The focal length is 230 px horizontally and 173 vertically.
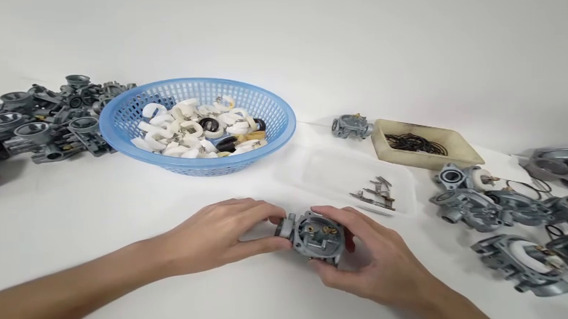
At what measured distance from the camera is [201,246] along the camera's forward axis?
8.70 inches

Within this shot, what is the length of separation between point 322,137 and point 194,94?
11.35 inches

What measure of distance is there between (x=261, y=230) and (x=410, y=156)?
316 millimetres

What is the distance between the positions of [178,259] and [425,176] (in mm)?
442

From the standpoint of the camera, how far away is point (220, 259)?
0.231m

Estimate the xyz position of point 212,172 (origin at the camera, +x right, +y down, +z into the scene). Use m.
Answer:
(-0.105, 0.025, 0.323)

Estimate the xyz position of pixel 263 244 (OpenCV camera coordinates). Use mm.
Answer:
(-23, 114, 242)

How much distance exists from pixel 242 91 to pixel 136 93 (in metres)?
0.186

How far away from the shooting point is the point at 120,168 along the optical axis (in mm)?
330

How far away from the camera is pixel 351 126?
461mm

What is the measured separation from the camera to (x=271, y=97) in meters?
0.404

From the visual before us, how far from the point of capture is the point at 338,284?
0.230m

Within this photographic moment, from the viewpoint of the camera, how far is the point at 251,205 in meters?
0.255

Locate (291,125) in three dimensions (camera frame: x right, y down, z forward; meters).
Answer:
(0.010, -0.069, 0.342)

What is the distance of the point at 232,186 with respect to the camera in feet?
1.158

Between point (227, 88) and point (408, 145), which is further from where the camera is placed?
point (408, 145)

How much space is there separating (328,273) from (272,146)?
18.4 cm

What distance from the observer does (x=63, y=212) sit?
0.273 m

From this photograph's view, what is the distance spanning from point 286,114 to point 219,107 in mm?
160
